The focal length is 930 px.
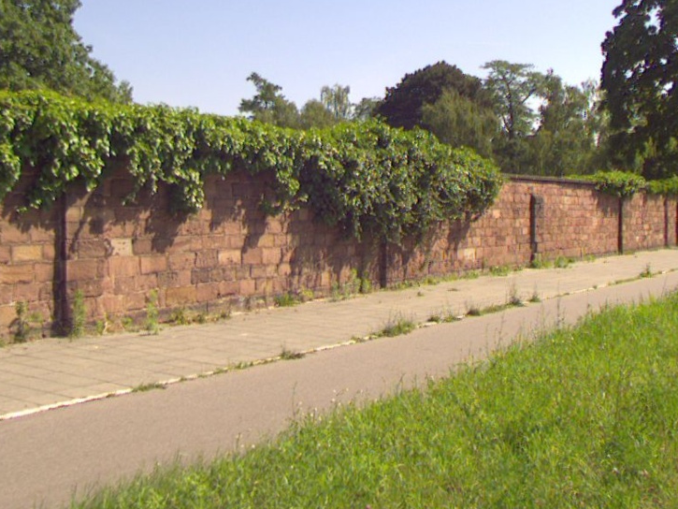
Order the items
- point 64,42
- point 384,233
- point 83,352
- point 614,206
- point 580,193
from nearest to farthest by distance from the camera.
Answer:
point 83,352 → point 384,233 → point 580,193 → point 614,206 → point 64,42

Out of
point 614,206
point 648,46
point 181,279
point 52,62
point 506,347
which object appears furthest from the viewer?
point 52,62

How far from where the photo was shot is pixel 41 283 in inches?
385

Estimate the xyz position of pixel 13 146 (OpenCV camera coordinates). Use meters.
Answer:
(-3.25, -1.04, 9.03)

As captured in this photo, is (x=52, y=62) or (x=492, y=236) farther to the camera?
(x=52, y=62)

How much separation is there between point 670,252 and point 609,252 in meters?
3.87

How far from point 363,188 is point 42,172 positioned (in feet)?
18.5

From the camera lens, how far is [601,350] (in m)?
8.46

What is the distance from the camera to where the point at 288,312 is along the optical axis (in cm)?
1228

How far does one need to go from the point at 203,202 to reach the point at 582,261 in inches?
556

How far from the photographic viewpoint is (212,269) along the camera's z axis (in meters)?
12.2

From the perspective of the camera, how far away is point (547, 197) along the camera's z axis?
74.2 feet

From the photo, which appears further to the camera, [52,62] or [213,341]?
[52,62]

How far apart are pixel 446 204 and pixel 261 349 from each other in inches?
361

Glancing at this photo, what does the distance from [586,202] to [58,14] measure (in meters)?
42.2

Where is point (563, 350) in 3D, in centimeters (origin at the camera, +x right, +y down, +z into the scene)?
(195, 80, 833)

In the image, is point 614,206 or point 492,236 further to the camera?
point 614,206

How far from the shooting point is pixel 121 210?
1073 cm

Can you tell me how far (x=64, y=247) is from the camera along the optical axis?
998 cm

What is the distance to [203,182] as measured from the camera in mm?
11964

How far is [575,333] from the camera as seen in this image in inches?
349

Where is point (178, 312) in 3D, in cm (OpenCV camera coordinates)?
(-199, 69, 1140)

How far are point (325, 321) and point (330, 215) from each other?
2.80 metres
